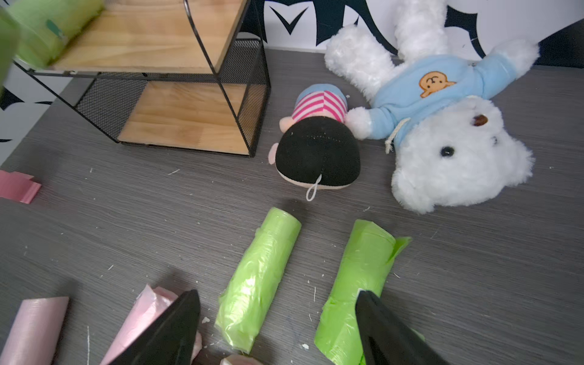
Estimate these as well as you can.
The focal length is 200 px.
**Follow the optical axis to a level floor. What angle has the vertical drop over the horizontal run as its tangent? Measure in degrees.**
65

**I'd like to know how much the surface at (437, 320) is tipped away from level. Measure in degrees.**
0

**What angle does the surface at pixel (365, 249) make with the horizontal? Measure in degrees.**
19

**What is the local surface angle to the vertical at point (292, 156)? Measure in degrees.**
48

